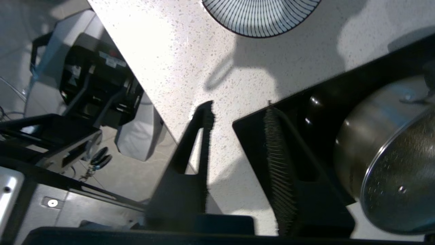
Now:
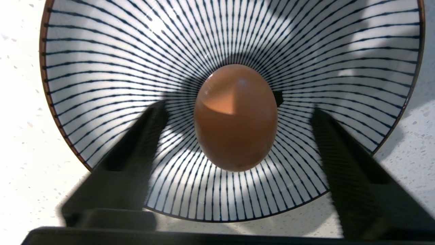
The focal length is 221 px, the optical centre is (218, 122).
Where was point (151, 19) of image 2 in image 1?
out of view
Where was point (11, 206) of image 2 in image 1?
[172, 86]
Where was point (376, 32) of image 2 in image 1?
out of view
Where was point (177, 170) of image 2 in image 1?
[248, 19]
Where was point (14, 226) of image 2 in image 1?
[174, 102]
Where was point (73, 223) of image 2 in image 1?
on the gripper
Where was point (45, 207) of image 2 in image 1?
[187, 81]
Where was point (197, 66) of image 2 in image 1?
out of view
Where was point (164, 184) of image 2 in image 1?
[244, 27]
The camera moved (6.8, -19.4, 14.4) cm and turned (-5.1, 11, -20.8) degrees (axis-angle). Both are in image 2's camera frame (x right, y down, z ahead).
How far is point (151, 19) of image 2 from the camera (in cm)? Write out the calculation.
Match in image 1: out of view, so can't triangulate
Estimated depth ~ 10.5 cm
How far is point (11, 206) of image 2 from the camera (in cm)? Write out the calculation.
Match in image 1: (172, 86)
Lens distortion: small
Corrected for the turn = (172, 86) rotated by (5.1, -11, 20.8) degrees = (146, 40)
Disparity in y = 40 - 206 = -166 px
Pixels from centre = 40 - 122 = -82 px
Depth = (focal length * move down - pixels from centre * move ahead) / disparity = (221 * (-19.4) - (-82) * 14.4) / (-166) = (-4287.4 - (-1180.8)) / (-166) = -3106.6 / (-166) = 18.7 cm
